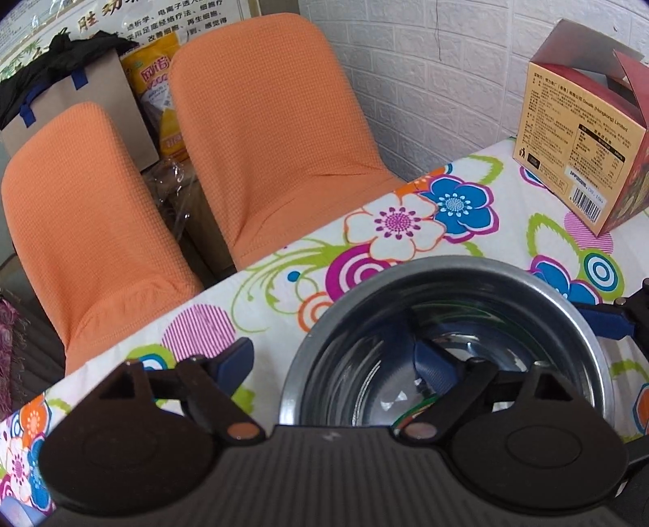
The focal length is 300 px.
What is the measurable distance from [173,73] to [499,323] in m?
0.625

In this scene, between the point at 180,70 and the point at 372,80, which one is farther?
the point at 372,80

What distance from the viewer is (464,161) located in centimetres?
26.4

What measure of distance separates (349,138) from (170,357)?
1.956 ft

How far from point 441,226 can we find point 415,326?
3.93 inches

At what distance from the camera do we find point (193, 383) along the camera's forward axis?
77mm

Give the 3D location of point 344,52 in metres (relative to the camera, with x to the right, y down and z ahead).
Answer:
(0.028, -0.643, 0.727)

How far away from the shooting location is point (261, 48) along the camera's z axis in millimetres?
473

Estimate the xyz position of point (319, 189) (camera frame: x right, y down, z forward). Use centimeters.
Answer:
(-3.3, -17.5, 64.8)

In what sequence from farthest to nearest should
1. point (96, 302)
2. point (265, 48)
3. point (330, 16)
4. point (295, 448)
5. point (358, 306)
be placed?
point (330, 16) > point (96, 302) > point (265, 48) > point (358, 306) > point (295, 448)

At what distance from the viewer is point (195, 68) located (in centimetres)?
43.3

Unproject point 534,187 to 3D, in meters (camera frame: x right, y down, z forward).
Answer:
(0.188, -0.078, 0.232)

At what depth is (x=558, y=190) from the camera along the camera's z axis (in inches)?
8.51

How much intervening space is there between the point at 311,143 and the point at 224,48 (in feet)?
0.930

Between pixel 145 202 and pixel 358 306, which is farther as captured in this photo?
pixel 145 202

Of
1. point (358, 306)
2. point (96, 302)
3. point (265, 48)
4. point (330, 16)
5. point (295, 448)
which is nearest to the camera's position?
point (295, 448)

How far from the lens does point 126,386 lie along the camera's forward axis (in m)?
0.076

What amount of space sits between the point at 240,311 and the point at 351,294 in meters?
0.095

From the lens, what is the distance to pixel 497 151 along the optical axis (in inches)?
10.59

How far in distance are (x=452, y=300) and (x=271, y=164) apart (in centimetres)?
54.2

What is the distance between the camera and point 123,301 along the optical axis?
0.519 meters

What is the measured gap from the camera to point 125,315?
19.62 inches

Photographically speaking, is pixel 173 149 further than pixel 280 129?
Yes
